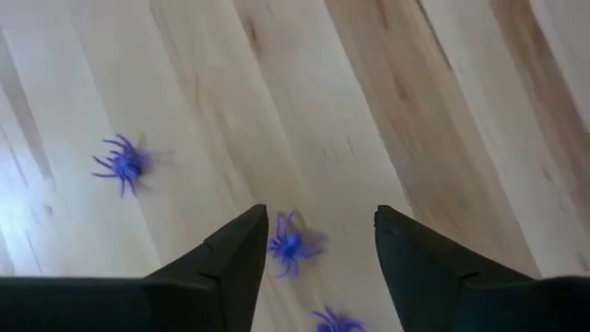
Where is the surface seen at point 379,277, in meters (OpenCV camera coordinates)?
(0.041, 0.054, 0.147)

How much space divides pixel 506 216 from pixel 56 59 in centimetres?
25.4

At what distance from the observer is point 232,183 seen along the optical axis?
156mm

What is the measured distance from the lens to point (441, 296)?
6.7 cm

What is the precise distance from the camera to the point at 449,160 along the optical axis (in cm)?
14.3

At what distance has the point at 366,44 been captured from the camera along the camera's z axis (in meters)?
0.149

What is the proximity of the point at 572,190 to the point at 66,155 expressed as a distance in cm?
26.1

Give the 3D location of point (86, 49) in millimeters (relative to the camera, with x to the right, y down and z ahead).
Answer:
(-120, -68, 168)

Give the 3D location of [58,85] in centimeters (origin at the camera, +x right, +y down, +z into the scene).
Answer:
(-13.7, -4.8, 17.0)

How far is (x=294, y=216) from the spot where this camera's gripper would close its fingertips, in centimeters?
4.4

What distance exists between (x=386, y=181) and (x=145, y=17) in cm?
15.7

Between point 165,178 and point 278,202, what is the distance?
0.063 meters

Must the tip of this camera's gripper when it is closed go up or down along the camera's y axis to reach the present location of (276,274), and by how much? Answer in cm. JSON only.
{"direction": "down", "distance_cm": 3.5}

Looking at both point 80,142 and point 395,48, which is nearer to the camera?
point 395,48

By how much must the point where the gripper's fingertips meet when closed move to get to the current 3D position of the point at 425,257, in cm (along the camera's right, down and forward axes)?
(2.1, 0.3, -3.8)

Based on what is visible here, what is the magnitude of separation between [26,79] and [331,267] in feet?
0.668

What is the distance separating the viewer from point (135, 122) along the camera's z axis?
0.164m

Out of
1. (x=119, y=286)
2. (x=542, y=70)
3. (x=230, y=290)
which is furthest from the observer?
(x=542, y=70)

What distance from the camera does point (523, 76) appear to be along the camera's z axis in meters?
0.140

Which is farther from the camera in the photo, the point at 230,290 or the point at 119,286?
the point at 230,290

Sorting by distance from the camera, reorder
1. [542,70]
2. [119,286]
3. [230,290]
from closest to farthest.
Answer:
1. [119,286]
2. [230,290]
3. [542,70]

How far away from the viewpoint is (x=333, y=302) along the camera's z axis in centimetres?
14.9

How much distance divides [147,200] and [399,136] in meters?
0.137

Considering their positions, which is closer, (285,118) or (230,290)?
(230,290)

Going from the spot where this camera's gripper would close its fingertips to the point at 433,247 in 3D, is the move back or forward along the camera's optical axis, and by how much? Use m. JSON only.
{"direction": "back", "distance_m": 0.037}

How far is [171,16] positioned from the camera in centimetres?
16.2

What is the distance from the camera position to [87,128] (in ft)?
0.548
